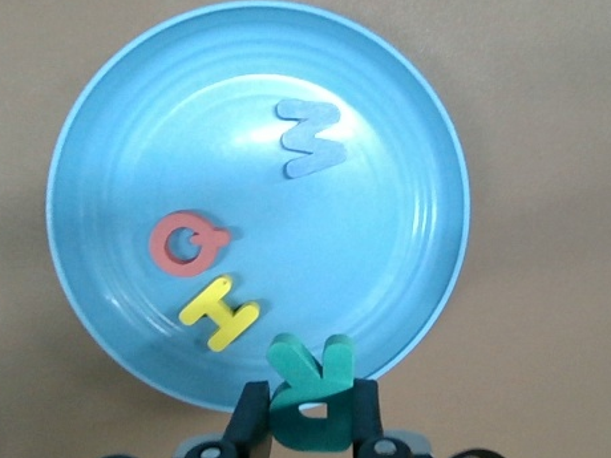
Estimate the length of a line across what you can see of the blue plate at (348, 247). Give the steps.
True size ≈ 19.4 cm
Opposite edges: (51, 245), (461, 155)
Size in pixels = √((461 − 51)² + (245 − 155)²) = 420 px
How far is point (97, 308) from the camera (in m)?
0.240
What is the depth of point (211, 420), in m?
0.278
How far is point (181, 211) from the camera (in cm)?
25.3
